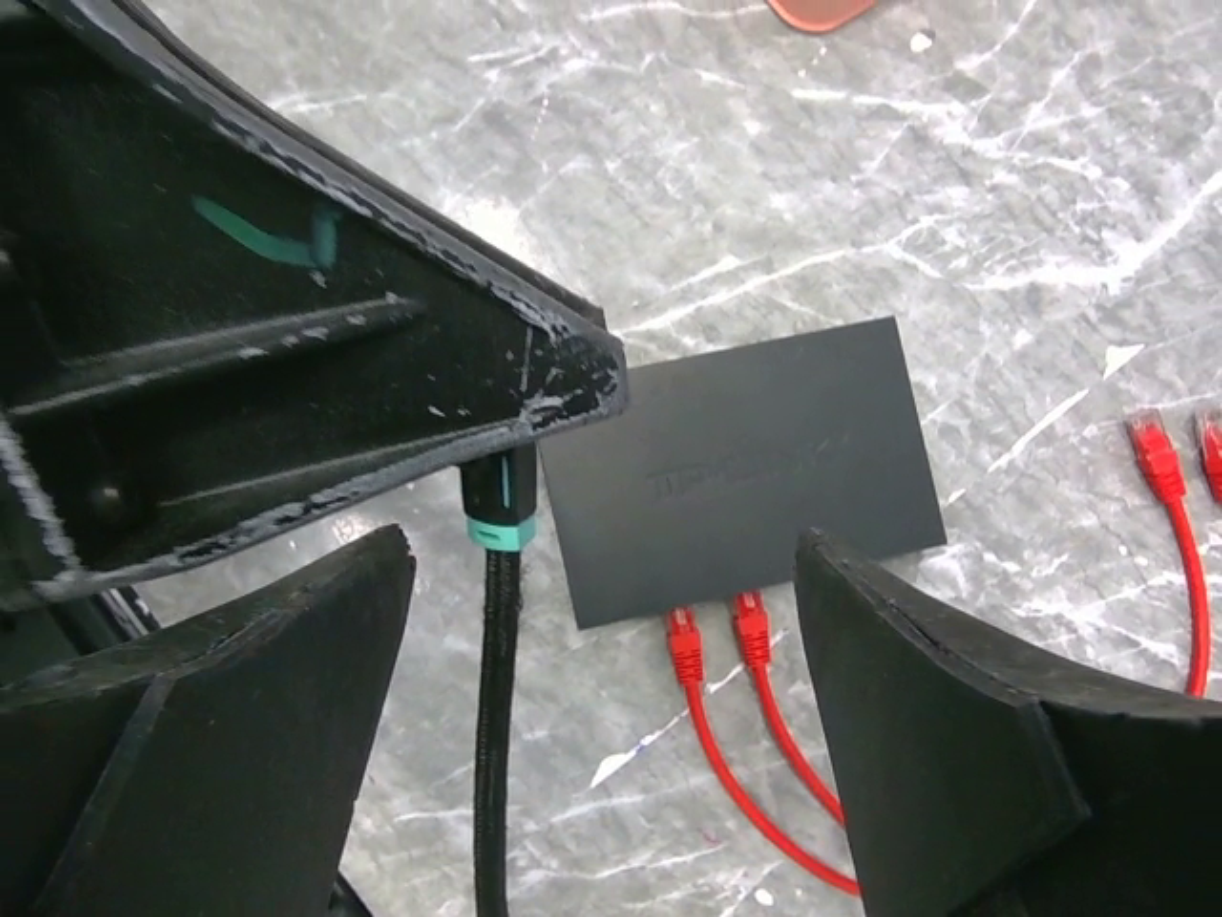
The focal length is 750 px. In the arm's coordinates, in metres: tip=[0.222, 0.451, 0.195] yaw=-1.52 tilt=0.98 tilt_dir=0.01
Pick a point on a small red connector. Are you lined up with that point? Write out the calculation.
Small red connector: at (1148, 434)
Going straight down, the gripper lands at: (591, 539)
Gap right in the image ~ 0.255 m
Gap up in the image ~ 0.048 m
Image right, in the arm's axes = (cos(yaw), sin(yaw)) = (cos(-1.52), sin(-1.52)) = (0.051, -0.999)
Image up, in the arm's axes = (-sin(yaw), cos(yaw)) = (0.999, 0.051)
Move = gap right * image right + gap up * image up = 0.255 * (0.051, -0.999) + 0.048 * (0.999, 0.051) = (0.061, -0.252) m
Target = tip + move = (0.222, 0.451) + (0.061, -0.252) = (0.283, 0.199) m
Distance to move = sqrt(0.061**2 + (-0.252)**2) = 0.259 m
Lined up (within 0.02 m)? 0.259 >= 0.02, so no
